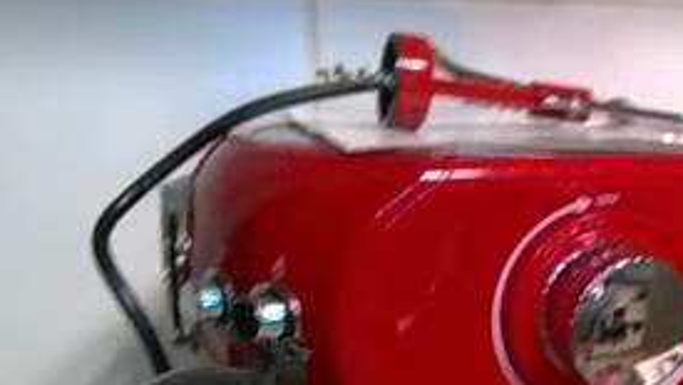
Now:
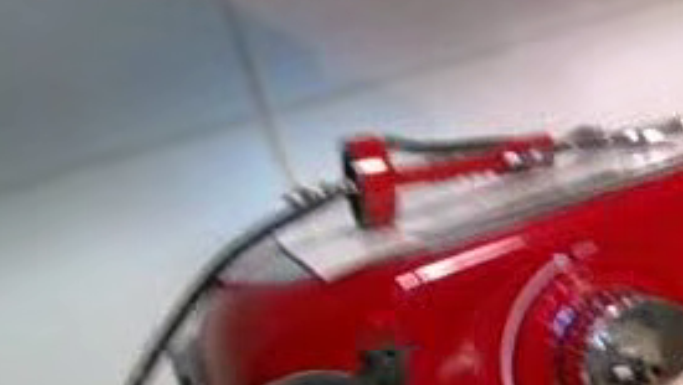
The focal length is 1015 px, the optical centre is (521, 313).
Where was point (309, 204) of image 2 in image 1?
[338, 88]
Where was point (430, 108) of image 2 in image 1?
[474, 35]
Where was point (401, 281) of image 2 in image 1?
[422, 176]
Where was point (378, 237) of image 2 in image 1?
[402, 135]
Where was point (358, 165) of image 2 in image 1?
[401, 61]
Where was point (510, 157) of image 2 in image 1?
[549, 100]
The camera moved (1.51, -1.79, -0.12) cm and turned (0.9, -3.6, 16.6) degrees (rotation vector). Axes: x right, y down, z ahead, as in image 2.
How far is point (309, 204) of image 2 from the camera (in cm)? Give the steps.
In image 1: (338, 88)
Lens distortion: small
Without the rotation = (338, 88) rotated by (-0.9, 3.6, -16.6) degrees = (349, 158)
Shift in y = 158 - 204 = -46 px
Pixels from centre = 158 - 313 = -155 px
Depth = (focal length * move down - pixels from centre * move ahead) / shift = (1015 * (-1.79) - (-155) * (-0.12)) / (-46) = (-1816.85 - 18.6) / (-46) = -1835.45 / (-46) = 39.9 cm
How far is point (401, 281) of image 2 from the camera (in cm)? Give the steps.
In image 1: (422, 176)
Lens distortion: small
Without the rotation = (422, 176) rotated by (-0.9, 3.6, -16.6) degrees = (453, 217)
Shift in y = 217 - 281 = -64 px
Pixels from centre = 217 - 313 = -96 px
Depth = (focal length * move down - pixels from centre * move ahead) / shift = (1015 * (-1.79) - (-96) * (-0.12)) / (-64) = (-1816.85 - 11.52) / (-64) = -1828.37 / (-64) = 28.6 cm
